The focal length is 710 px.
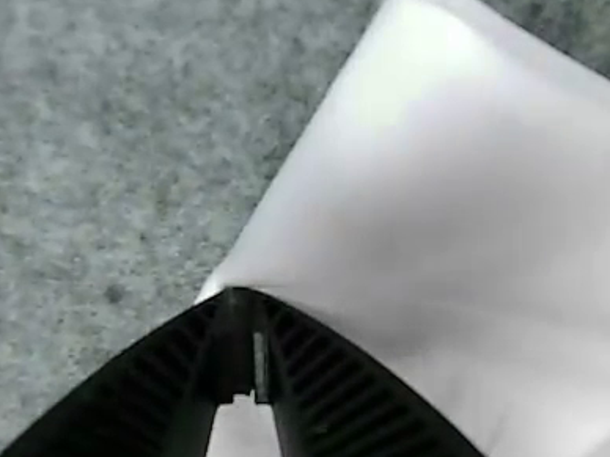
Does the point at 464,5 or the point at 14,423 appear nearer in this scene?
the point at 464,5

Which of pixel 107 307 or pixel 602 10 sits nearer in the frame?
pixel 602 10

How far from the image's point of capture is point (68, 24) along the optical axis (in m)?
0.106

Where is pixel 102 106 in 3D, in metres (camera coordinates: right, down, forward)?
(-0.032, -0.020, 0.113)

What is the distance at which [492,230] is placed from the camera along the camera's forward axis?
121 mm

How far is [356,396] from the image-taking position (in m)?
0.102

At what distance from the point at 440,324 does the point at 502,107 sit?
0.136 feet

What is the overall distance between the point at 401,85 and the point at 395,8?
1.2cm

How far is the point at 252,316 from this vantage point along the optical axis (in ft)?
0.401

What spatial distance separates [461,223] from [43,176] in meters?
0.071

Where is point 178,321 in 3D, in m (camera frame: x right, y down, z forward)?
(-0.021, 0.015, 0.117)

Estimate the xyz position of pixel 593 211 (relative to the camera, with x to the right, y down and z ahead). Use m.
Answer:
(0.047, -0.003, 0.119)

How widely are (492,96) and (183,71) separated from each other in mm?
48

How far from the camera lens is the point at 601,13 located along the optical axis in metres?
0.108

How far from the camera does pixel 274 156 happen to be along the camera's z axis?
118mm

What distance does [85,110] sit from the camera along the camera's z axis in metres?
0.113

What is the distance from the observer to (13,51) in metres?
0.108

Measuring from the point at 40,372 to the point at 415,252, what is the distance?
7.5 cm

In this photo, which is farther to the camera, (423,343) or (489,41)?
(423,343)

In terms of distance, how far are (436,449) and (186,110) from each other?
0.205 ft

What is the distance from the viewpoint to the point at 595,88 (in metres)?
0.112
